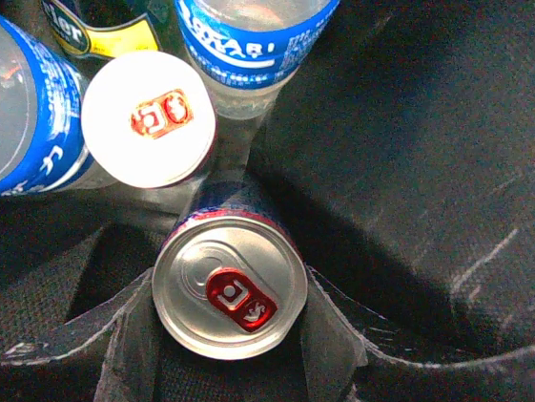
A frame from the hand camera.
I'd like to know the width of the can at (228,282). Give it in centimetres. Just the number. 5.0
How far does the can at (228,282) lie from the point of view of this shot (centimetres)? Just the number. 12.4
